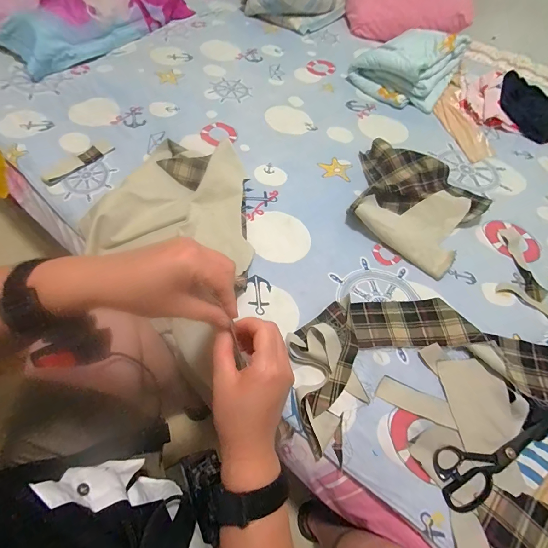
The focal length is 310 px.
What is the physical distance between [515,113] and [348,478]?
1230 millimetres

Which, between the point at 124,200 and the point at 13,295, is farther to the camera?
the point at 124,200

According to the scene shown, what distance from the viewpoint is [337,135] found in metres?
0.932

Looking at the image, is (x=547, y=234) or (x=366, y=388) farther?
(x=547, y=234)

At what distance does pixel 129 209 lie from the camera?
676 mm

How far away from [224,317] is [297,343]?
0.315m

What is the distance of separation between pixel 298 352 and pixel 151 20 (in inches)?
53.51

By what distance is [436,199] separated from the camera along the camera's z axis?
2.567ft

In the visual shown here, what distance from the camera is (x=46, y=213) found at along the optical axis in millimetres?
744

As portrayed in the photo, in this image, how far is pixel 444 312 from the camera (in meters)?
0.623

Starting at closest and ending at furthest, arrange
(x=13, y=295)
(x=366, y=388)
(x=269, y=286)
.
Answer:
(x=13, y=295), (x=366, y=388), (x=269, y=286)

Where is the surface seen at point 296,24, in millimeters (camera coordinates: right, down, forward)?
(95, -1062, 1304)

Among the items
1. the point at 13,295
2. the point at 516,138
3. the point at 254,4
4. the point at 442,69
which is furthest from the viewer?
the point at 254,4

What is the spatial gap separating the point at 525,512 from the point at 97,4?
1.695 metres

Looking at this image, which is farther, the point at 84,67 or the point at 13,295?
the point at 84,67

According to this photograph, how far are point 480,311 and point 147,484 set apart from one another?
0.673m

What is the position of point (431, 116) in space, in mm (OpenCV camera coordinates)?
(522, -521, 1013)

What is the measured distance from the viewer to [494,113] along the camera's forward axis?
1.025 meters

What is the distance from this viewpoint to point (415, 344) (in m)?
0.589

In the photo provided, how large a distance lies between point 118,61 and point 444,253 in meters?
1.215

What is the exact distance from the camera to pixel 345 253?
0.704 metres

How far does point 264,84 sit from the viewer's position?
41.92 inches

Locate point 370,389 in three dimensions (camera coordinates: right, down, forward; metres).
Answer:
(0.172, 0.206, 0.546)
